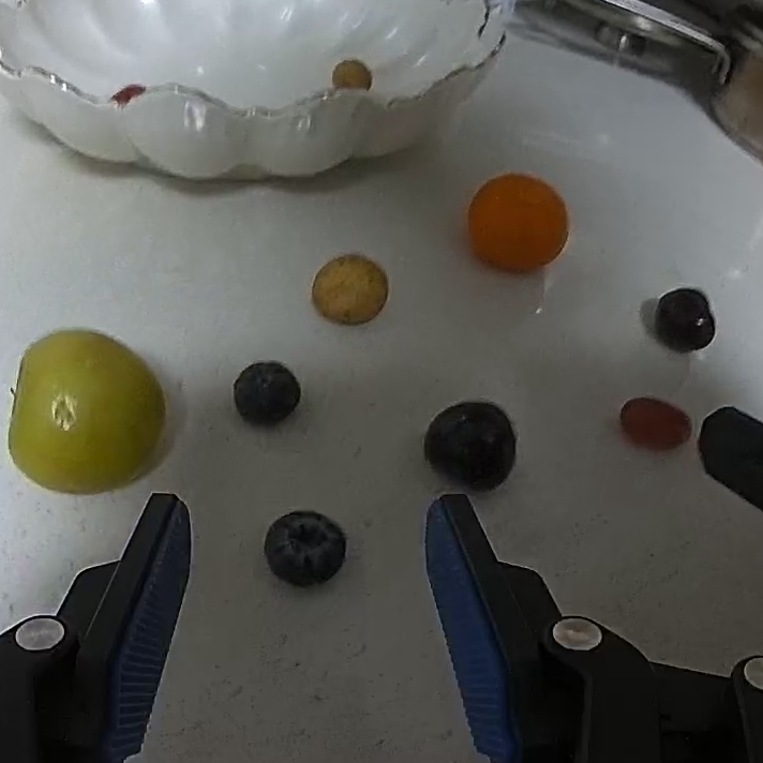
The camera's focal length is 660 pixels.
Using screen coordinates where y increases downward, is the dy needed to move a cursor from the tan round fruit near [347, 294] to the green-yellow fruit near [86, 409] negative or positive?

positive

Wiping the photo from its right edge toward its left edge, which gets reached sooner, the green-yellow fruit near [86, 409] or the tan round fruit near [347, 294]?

the tan round fruit

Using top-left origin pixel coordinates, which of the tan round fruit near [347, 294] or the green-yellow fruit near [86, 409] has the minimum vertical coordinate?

the tan round fruit

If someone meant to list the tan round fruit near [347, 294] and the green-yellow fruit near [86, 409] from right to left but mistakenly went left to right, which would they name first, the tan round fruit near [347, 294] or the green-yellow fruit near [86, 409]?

the green-yellow fruit

